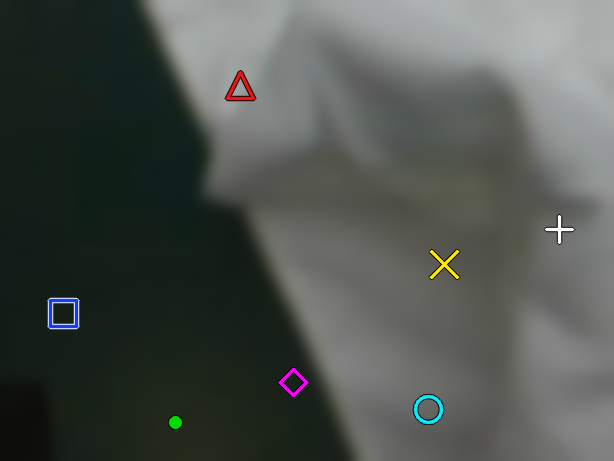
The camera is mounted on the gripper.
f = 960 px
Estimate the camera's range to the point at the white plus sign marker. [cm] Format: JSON {"estimate_cm": 26.2}
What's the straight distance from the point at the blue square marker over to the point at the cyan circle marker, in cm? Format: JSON {"estimate_cm": 11.3}
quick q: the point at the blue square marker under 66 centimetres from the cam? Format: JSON {"estimate": true}
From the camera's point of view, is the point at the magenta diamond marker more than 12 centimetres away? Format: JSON {"estimate": true}
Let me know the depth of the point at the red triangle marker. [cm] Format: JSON {"estimate_cm": 28.0}
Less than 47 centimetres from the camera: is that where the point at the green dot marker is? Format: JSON {"estimate": true}
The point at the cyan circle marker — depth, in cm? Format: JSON {"estimate_cm": 27.4}
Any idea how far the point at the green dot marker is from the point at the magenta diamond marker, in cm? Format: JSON {"estimate_cm": 3.8}
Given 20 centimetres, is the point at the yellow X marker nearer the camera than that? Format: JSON {"estimate": false}
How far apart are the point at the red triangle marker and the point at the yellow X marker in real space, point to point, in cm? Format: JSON {"estimate_cm": 7.9}
